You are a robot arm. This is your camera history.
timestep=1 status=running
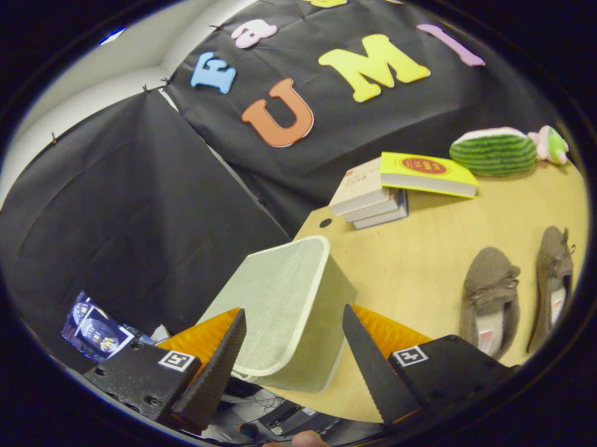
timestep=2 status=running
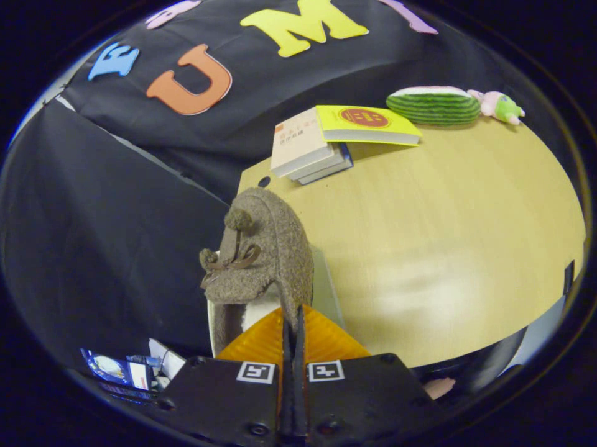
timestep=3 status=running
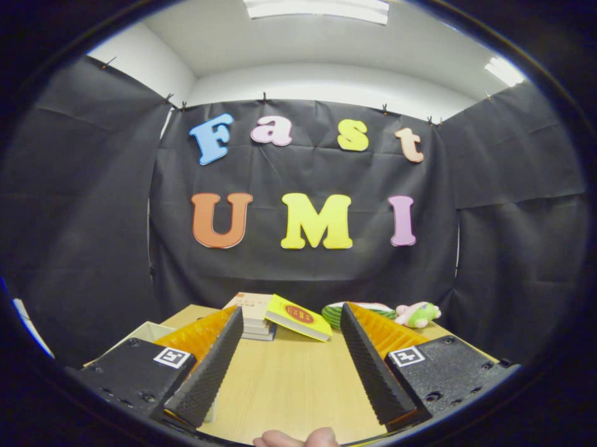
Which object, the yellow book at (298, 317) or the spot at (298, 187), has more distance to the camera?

The spot at (298, 187) is further.

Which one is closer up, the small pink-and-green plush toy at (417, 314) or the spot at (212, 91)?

Closer: the small pink-and-green plush toy at (417, 314)

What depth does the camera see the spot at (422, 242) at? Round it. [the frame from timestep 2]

Looks like 34 cm.

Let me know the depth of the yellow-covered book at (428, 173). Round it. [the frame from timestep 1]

The yellow-covered book at (428, 173) sits about 41 cm away.

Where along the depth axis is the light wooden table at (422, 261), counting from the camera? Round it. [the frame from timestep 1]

That's 34 cm.

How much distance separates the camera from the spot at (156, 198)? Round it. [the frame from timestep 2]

Close to 77 cm.

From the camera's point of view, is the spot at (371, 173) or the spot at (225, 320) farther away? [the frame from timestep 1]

The spot at (371, 173), I'd say.

